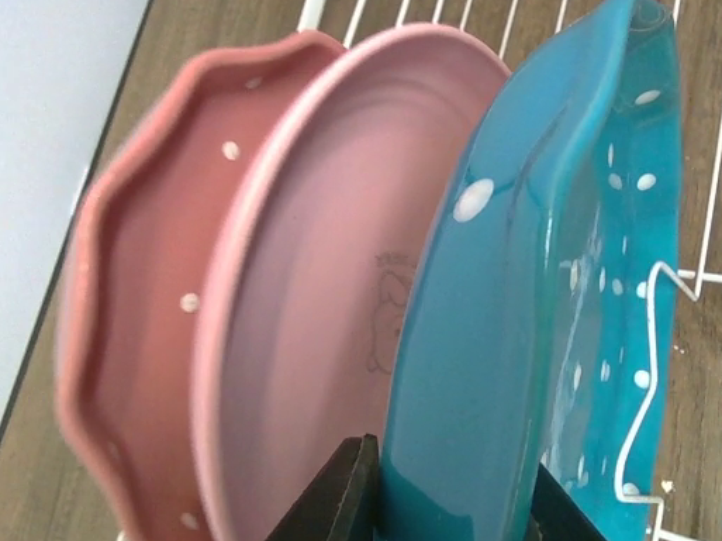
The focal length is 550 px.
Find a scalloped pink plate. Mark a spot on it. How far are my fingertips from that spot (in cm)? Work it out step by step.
Where the fingertips would meet: pixel (434, 469), depth ≈ 9.5 cm
Scalloped pink plate: pixel (131, 292), depth ≈ 15.1 cm
Ahead = object depth − fingertip depth = 15.1 − 9.5 = 5.6 cm
Right of the fingertips ≈ -8.3 cm
Down from the fingertips ≈ -2.8 cm
Distance = √(ahead² + right² + down²) = √(5.6² + (-8.3)² + (-2.8)²) = 10.4 cm
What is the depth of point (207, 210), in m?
0.170
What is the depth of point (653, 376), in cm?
19.0
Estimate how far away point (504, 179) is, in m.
0.076
